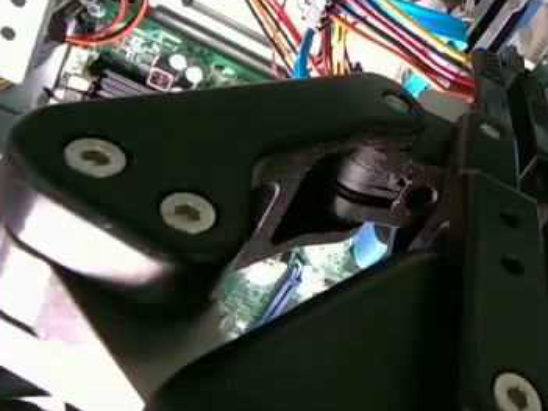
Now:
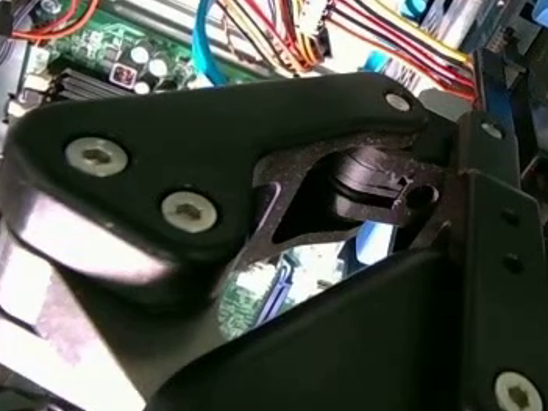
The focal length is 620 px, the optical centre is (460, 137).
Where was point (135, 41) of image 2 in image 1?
[173, 47]
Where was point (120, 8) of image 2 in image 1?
[164, 17]
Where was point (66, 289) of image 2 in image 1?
on the gripper
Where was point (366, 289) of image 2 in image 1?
on the gripper
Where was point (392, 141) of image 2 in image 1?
on the gripper
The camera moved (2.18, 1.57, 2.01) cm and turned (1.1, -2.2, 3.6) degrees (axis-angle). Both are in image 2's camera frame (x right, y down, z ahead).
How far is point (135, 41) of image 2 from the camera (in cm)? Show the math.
Match in image 1: (173, 47)
Lens distortion: small
Without the rotation = (173, 47) rotated by (-1.1, 2.2, -3.6) degrees = (197, 78)
Parallax in x = 197 - 135 = 62 px
Pixels from centre = 197 - 460 = -263 px
Depth = (focal length * move right - pixels from centre * move ahead) / parallax = (620 * 2.18 - (-263) * 2.01) / 62 = (1351.6 - (-528.63)) / 62 = 1880.23 / 62 = 30.3 cm
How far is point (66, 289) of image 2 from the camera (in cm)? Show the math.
Match in image 1: it moves with the camera, so can't triangulate
Estimated depth: about 6.6 cm
